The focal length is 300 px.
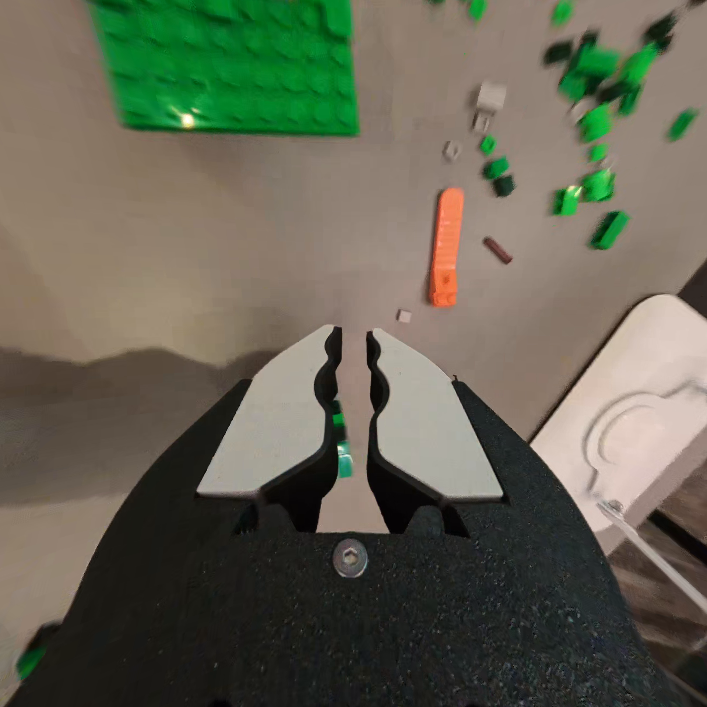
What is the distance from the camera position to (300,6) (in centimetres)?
8.2

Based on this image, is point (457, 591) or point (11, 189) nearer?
point (457, 591)

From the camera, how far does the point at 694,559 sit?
181.4 centimetres

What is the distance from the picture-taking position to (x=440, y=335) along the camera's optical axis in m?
0.220

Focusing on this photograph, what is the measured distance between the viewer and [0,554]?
0.728ft

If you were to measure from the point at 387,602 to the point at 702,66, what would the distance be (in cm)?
33.8

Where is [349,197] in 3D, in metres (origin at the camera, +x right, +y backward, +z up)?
(-0.002, -0.180, 0.095)

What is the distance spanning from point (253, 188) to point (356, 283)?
81 mm

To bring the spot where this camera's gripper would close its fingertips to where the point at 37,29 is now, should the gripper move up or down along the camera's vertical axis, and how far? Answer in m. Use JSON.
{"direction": "up", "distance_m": 0.139}

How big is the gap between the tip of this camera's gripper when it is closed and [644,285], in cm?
25.0

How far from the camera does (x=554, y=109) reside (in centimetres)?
18.2

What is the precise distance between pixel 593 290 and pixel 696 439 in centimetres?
22.5

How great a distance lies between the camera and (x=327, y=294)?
0.647 feet

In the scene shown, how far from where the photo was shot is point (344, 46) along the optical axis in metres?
0.087

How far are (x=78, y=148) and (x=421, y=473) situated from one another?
0.222m

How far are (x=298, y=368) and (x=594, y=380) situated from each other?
27.1 centimetres

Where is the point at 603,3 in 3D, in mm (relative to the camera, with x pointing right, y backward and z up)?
(142, -168, 198)

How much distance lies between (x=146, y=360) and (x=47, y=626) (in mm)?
265

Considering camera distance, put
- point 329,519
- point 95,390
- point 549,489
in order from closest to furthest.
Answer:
point 549,489
point 95,390
point 329,519

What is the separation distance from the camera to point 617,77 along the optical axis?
0.594 ft

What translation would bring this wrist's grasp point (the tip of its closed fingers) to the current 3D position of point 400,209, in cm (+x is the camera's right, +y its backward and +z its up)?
(3.0, -4.4, 8.1)

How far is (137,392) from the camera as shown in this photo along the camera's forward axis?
0.198m

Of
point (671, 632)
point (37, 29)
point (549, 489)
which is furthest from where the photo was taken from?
point (671, 632)

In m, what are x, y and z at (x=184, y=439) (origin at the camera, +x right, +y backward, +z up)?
(-0.042, -0.074, -0.021)

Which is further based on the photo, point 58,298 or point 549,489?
point 58,298

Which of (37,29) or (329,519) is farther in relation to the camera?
(329,519)

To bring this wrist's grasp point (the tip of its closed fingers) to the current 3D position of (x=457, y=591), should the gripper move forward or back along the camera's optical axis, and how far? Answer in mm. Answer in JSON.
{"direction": "back", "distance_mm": 97}
